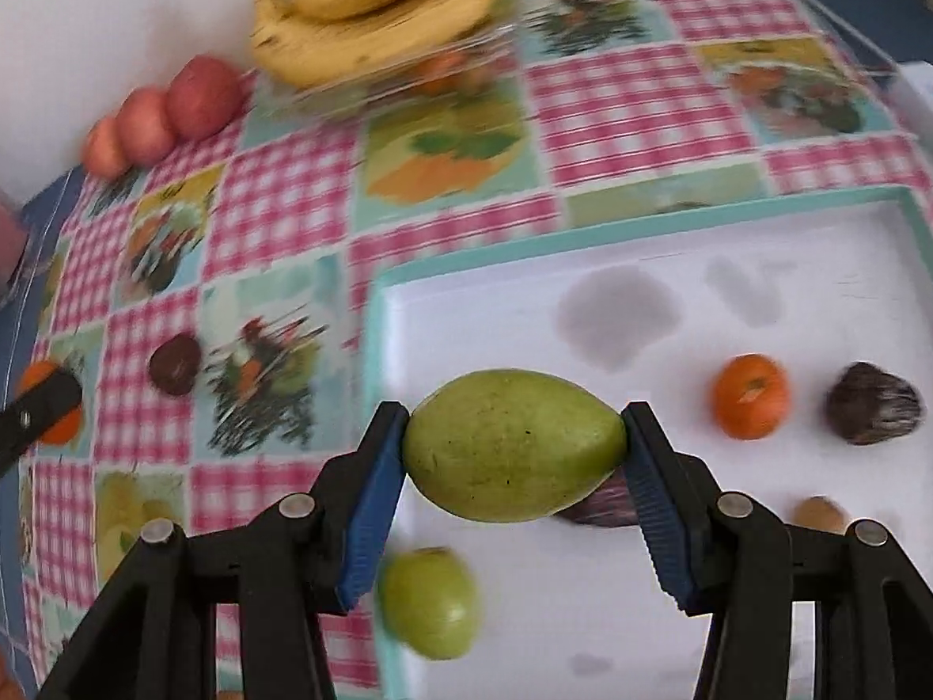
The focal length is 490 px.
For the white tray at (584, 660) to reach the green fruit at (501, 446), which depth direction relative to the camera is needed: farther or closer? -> Closer.
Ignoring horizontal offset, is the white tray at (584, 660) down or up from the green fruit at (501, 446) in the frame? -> Down.
